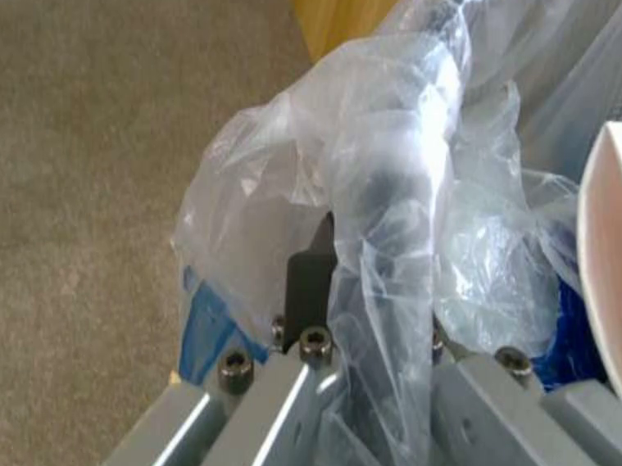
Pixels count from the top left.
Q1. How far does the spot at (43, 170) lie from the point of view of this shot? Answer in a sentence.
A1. From the viewpoint of this photo, the spot at (43, 170) is 494 millimeters away.

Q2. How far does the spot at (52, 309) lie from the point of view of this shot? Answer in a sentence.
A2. From the viewpoint of this photo, the spot at (52, 309) is 435 millimeters away.

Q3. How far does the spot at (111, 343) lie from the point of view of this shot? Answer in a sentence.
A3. From the viewpoint of this photo, the spot at (111, 343) is 437 millimeters away.

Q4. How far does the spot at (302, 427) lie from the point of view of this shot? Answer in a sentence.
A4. From the viewpoint of this photo, the spot at (302, 427) is 87 millimeters away.

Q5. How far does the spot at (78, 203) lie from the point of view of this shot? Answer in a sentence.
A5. From the viewpoint of this photo, the spot at (78, 203) is 489 millimeters away.

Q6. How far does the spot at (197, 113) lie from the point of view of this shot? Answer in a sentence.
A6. From the viewpoint of this photo, the spot at (197, 113) is 587 millimeters away.

